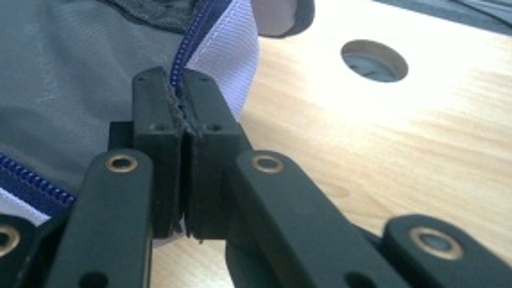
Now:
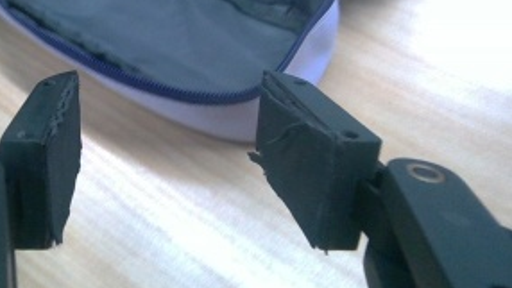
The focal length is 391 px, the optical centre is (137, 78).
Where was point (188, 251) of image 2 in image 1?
out of view
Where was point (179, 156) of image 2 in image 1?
out of view
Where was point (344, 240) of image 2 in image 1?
on the gripper
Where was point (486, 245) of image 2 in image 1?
on the gripper
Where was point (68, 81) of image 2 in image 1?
on the gripper
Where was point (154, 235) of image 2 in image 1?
out of view
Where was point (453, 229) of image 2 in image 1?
on the gripper
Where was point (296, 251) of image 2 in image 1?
out of view
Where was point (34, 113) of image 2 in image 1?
on the gripper
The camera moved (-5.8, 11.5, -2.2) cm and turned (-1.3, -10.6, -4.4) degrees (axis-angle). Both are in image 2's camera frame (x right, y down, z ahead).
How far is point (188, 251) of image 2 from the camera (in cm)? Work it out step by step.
In image 1: out of view, so can't triangulate
Depth ≈ 15.2 cm
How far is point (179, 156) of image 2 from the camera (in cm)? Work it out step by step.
In image 1: out of view, so can't triangulate
Depth ≈ 18.1 cm
